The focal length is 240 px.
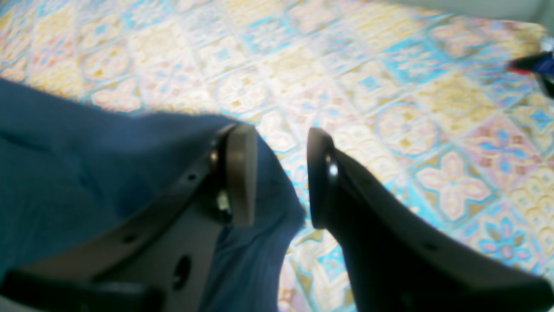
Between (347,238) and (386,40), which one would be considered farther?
(386,40)

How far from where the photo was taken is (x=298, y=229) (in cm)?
28.0

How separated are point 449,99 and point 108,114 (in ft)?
1.656

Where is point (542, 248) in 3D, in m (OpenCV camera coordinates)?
(0.304, 0.105, 0.265)

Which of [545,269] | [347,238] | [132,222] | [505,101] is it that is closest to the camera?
[132,222]

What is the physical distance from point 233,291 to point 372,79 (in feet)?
1.141

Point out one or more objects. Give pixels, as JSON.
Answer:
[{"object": "navy fabric", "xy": [87, 164]}]

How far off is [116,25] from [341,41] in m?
0.407

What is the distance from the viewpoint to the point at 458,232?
0.901ft

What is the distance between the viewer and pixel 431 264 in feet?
0.160

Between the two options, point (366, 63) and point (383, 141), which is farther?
point (366, 63)

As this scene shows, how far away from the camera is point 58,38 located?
0.424m

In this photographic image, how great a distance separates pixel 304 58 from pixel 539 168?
35.6 centimetres

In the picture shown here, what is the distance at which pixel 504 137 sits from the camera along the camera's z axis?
0.322m

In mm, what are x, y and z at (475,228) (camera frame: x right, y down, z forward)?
(233, 84, 276)

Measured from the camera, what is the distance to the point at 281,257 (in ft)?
0.878

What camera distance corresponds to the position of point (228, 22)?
427 mm

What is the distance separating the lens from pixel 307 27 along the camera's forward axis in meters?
0.417
